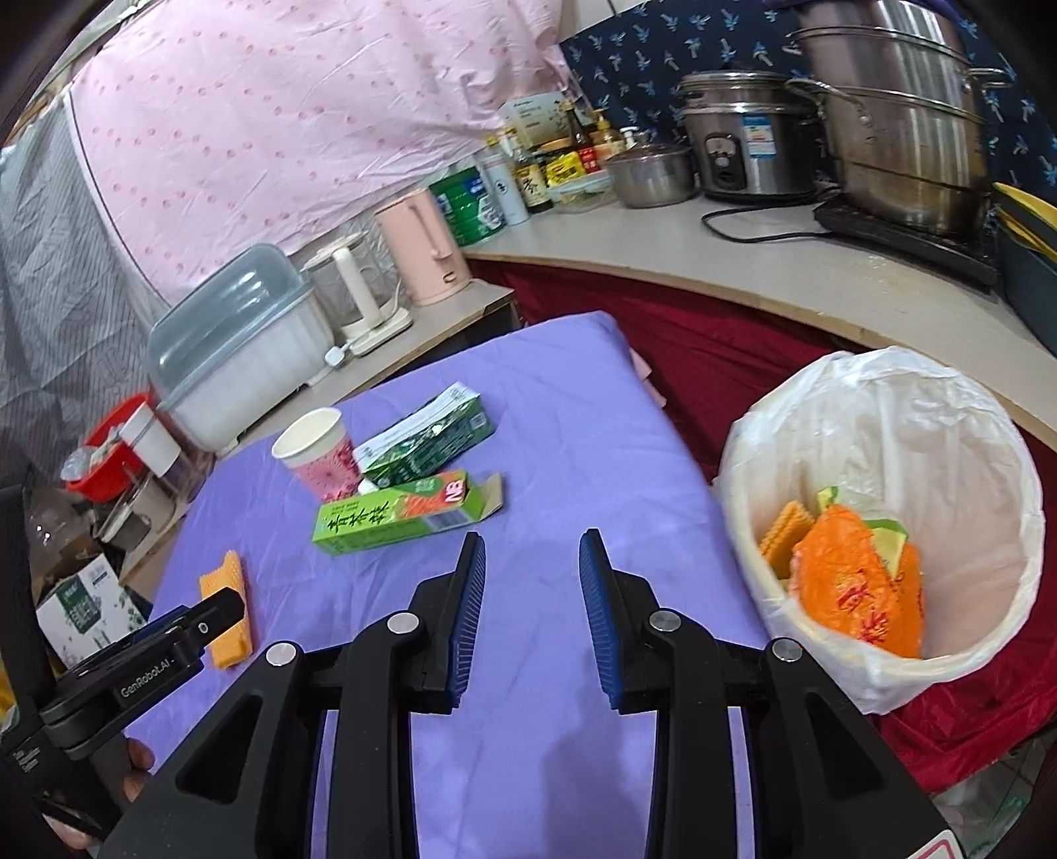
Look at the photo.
Input: How wide is the green carton located at (438,502) where the fingers would close on it?
Output: ~4.2 cm
